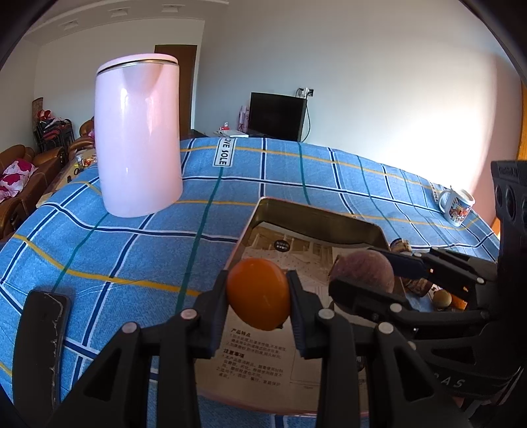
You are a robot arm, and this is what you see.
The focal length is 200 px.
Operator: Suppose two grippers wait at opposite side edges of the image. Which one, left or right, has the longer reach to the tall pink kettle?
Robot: Right
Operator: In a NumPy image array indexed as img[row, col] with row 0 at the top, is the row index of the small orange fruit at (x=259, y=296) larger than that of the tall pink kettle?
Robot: Yes
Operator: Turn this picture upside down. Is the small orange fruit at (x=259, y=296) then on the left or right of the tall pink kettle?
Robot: Left
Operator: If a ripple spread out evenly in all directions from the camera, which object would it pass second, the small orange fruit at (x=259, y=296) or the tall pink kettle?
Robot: The tall pink kettle
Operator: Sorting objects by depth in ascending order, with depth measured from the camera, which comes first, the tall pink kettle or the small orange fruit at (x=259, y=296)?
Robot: The small orange fruit
